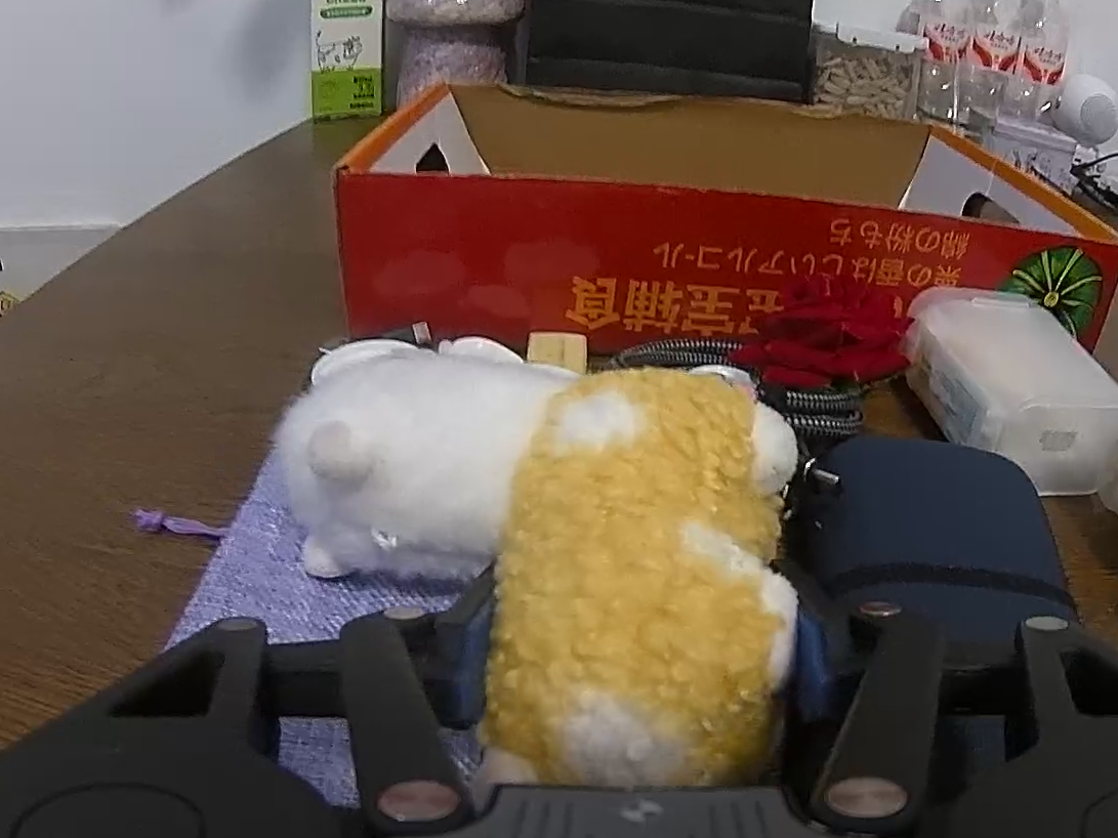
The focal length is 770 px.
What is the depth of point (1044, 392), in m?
0.230
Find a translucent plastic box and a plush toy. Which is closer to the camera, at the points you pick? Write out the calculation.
Translucent plastic box: at (1000, 375), depth ≈ 23.8 cm
Plush toy: at (642, 630), depth ≈ 10.9 cm
Comparison: 10.9 < 23.8
Closer to the camera: plush toy
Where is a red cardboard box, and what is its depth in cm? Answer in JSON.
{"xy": [505, 213], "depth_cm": 25.8}
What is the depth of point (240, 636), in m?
0.086
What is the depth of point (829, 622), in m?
0.110
